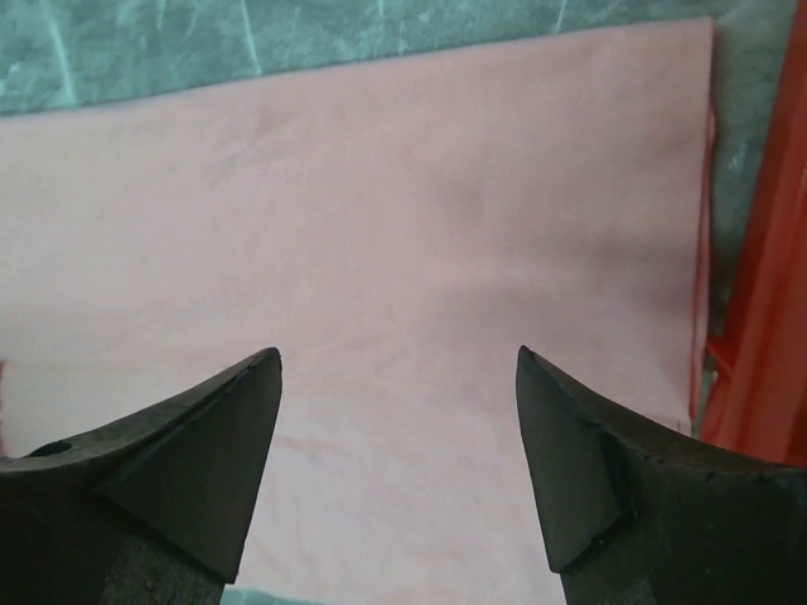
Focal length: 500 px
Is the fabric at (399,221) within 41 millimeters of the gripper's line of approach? yes
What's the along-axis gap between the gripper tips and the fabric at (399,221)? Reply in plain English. About 95 millimeters, forward only.
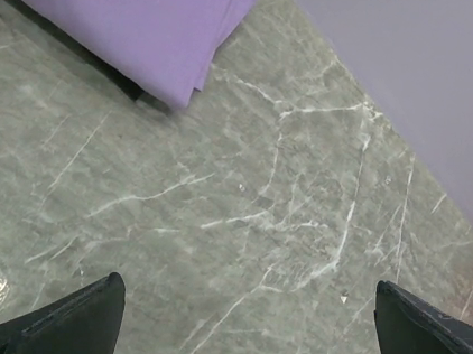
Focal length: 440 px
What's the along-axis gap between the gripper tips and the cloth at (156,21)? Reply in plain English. About 277 millimeters, forward only.
